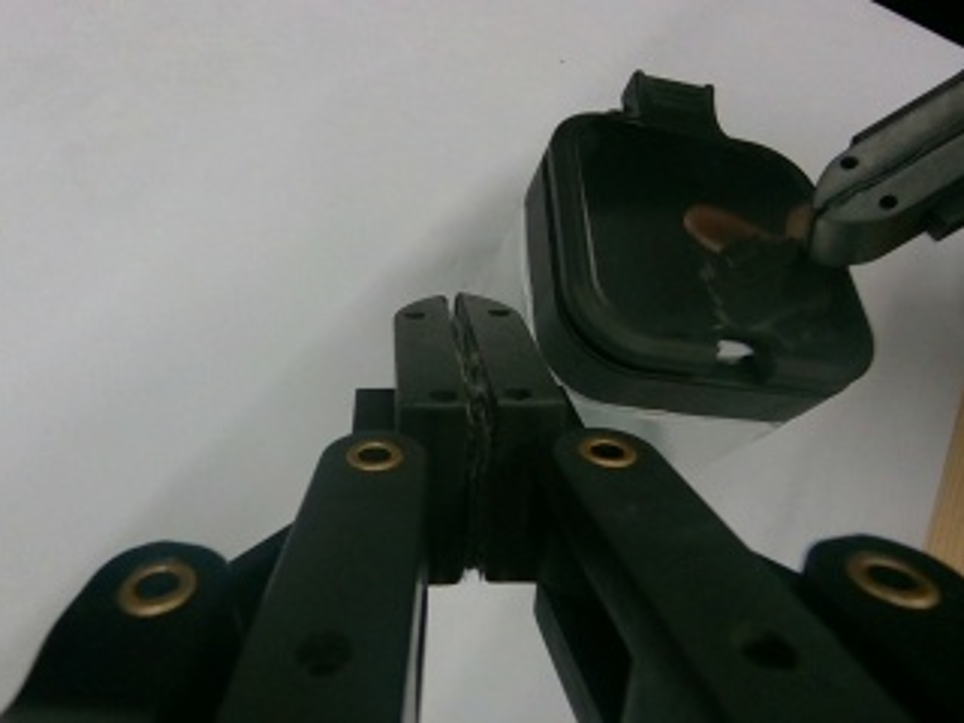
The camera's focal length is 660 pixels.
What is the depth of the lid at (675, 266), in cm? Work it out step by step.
True span ~ 8.2 cm
Opposite edges: (611, 114), (741, 419)
Apparent span = sqrt((741 - 611)**2 + (419 - 114)**2) = 332 px
Distance = focal length * true span / apparent span = 660 * 8.2 / 332 = 16.3 cm
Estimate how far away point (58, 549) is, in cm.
17.4
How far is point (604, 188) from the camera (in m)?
0.15
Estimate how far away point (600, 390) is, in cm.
13.7
